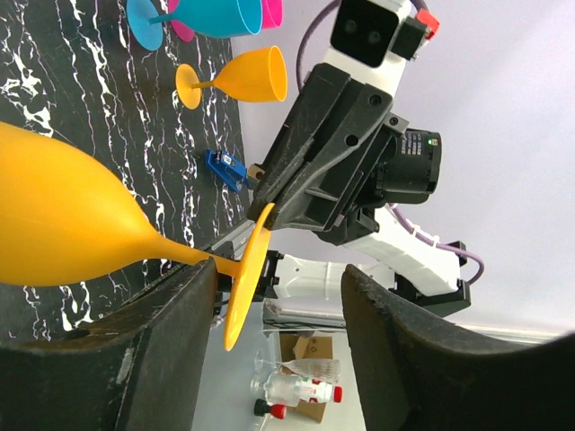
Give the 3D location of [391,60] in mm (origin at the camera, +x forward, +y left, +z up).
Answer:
(240, -76, 108)

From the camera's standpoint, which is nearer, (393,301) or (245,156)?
(393,301)

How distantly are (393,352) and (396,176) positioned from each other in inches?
10.07

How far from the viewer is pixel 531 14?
2.017 feet

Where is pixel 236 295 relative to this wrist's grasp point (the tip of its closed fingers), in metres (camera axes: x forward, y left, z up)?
(0.003, 0.017, -0.015)

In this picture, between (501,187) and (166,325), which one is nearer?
(166,325)

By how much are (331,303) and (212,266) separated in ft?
2.74

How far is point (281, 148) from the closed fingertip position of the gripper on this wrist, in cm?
8.2

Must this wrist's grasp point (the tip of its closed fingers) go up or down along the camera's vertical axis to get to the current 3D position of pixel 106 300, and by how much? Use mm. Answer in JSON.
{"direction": "down", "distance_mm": 84}

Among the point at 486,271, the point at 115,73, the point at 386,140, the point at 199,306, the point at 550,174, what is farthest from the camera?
the point at 486,271

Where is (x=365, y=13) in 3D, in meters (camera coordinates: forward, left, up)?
(0.226, -0.054, 0.132)

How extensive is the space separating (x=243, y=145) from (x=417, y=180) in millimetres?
587

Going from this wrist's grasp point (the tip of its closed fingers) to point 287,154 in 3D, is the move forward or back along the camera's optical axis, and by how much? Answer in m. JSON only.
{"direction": "forward", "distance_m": 0.051}

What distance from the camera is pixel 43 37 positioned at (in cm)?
35.6

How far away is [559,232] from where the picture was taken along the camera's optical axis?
2.292 feet

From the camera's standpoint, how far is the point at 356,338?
0.11m

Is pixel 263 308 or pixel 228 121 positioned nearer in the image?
pixel 228 121

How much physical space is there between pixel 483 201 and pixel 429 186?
509 millimetres

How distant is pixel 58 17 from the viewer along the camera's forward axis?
372 millimetres

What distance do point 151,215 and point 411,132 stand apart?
1.234 ft

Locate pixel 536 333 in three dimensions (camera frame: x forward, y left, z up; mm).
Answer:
(764, -563, -255)

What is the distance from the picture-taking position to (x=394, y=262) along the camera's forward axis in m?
0.45

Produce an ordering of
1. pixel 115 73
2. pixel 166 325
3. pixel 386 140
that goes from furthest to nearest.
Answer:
pixel 115 73
pixel 386 140
pixel 166 325

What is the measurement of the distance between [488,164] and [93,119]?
705 mm

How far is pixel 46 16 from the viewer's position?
0.36 metres

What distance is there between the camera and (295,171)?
199mm

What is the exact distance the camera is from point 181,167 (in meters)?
0.59
